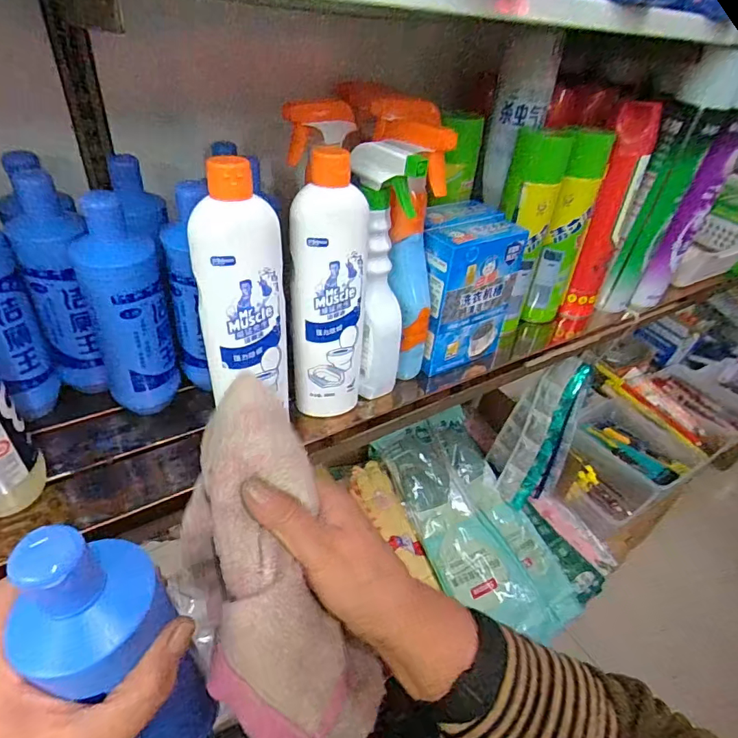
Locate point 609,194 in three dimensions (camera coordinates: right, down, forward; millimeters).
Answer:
(312, -226, 617)

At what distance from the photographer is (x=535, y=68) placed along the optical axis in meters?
0.525

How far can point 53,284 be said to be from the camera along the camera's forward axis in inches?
16.08

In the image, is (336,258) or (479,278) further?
(479,278)

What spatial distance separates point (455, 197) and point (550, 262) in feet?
0.512

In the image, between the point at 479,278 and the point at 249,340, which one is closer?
the point at 249,340

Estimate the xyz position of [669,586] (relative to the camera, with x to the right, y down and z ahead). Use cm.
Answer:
(77.3, 56.1, 122.6)

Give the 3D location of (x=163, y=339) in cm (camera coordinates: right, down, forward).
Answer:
(-18.8, -2.7, 43.6)

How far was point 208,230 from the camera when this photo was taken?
1.129 feet

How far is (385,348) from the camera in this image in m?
0.490

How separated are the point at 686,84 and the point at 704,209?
164mm

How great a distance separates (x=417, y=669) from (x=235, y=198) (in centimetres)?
32.8

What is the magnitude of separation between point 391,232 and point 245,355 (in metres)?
0.185

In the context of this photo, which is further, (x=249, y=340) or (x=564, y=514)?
(x=564, y=514)

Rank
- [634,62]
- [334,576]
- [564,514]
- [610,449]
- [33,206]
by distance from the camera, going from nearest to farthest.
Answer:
[334,576], [33,206], [634,62], [564,514], [610,449]

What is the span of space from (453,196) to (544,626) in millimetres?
731

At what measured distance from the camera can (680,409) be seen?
1.290 m

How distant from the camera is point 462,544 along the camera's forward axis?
0.884 m

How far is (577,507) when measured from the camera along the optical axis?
1035 millimetres

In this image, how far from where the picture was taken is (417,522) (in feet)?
2.947

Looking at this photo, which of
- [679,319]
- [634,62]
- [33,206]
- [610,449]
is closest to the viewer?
[33,206]

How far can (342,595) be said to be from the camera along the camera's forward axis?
0.915 ft

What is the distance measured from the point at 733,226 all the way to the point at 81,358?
43.68 inches
